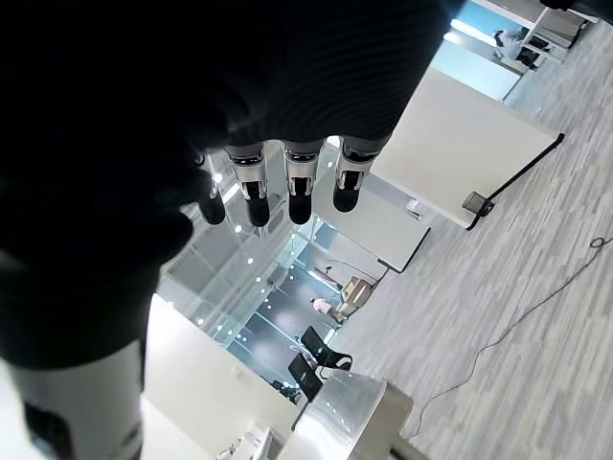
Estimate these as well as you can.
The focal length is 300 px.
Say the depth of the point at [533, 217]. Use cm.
206.5 cm.
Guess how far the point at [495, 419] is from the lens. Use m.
1.291 m.
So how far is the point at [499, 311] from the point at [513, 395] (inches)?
23.5 in.
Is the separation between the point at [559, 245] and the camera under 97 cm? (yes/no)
No.
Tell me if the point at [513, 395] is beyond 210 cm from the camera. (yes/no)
No.
